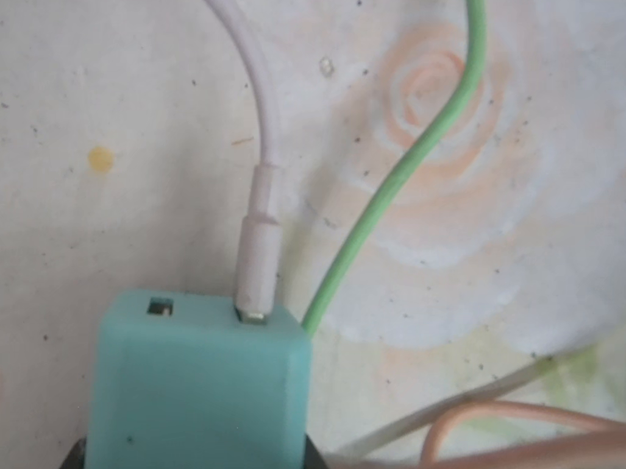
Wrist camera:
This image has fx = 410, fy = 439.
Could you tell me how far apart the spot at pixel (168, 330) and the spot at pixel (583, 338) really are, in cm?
My estimate is 12 centimeters.
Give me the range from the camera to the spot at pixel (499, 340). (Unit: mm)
Looks like 131 millimeters.
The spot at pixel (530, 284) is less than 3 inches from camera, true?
No
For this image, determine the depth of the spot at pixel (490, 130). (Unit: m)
Somewhere near 0.13 meters.
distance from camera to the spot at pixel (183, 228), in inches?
The camera is 4 inches from the spot at pixel (183, 228).
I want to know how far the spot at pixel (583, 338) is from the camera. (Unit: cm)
Looks like 14 centimeters.
